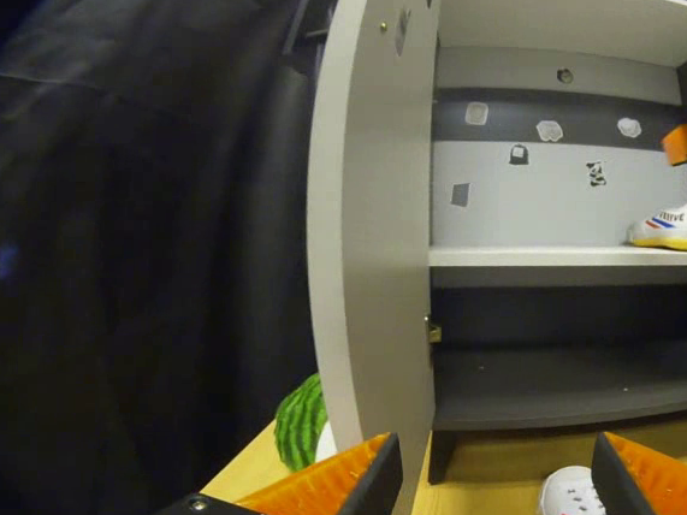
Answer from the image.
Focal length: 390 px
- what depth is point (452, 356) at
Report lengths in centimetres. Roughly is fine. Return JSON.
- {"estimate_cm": 56}
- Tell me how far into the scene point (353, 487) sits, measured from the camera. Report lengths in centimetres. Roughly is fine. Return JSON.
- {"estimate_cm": 10}
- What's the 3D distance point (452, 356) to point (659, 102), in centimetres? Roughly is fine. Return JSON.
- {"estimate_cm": 65}
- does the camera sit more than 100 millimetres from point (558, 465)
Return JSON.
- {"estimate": true}
